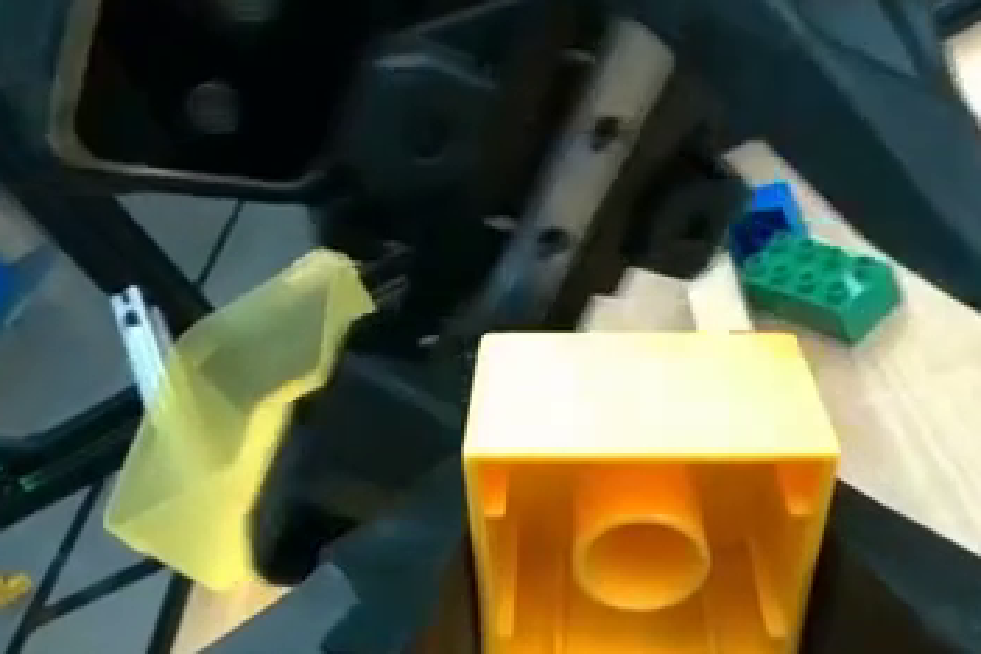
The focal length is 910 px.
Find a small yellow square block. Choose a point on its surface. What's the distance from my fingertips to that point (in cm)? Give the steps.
Where the fingertips would meet: pixel (640, 483), depth ≈ 10.9 cm
Small yellow square block: pixel (652, 451), depth ≈ 7.6 cm
Ahead = object depth - fingertip depth = 7.6 - 10.9 = -3.3 cm
Right of the fingertips ≈ -0.2 cm
Down from the fingertips ≈ -0.8 cm
Distance = √(ahead² + right² + down²) = √((-3.3)² + (-0.2)² + (-0.8)²) = 3.4 cm
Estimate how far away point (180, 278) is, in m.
0.571
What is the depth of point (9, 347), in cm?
361.2
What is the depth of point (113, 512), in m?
0.433
